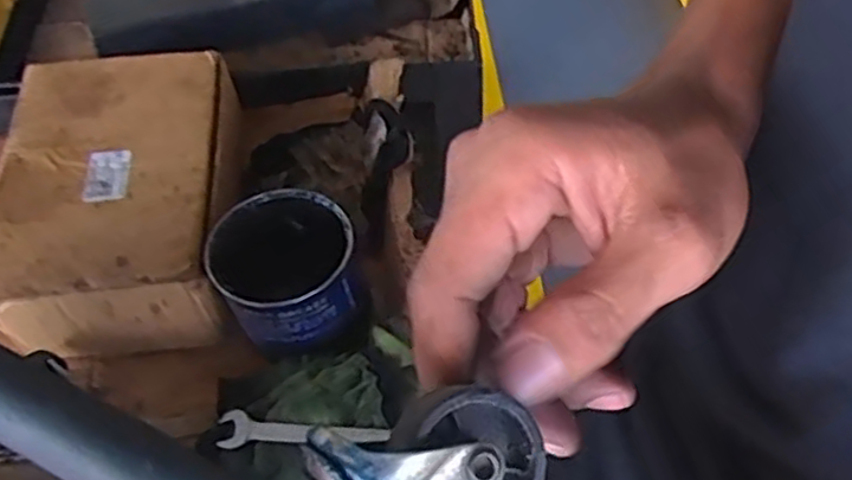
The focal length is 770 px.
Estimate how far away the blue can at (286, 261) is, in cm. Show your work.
Edge pixels: (204, 272), (363, 272)
Physical span ≈ 11.6 cm
Apparent span = 363 - 204 = 159 px
Depth = focal length · physical span / apparent span = 770 · 11.6 / 159 = 56.2 cm
